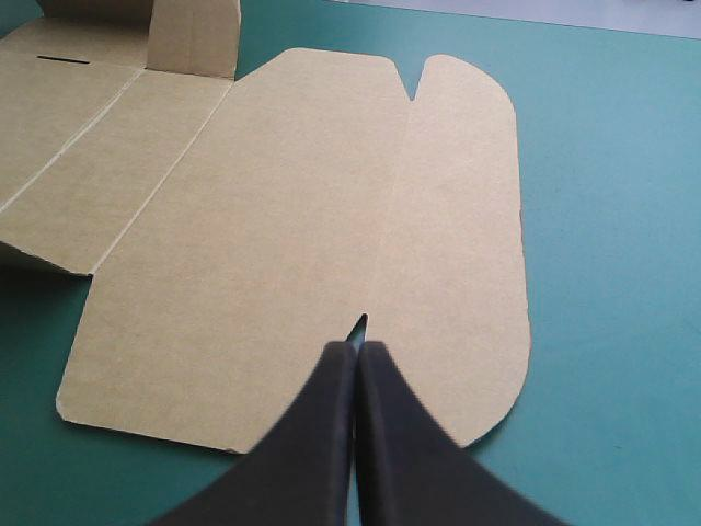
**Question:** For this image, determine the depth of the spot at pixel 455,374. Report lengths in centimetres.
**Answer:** 31 centimetres

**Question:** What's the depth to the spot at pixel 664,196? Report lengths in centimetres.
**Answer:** 44 centimetres

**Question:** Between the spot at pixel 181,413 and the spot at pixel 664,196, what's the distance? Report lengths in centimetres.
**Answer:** 39 centimetres

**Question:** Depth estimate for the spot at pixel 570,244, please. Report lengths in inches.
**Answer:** 15 inches

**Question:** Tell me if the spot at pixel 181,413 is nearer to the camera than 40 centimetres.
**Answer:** Yes

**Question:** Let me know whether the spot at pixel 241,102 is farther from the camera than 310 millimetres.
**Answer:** Yes

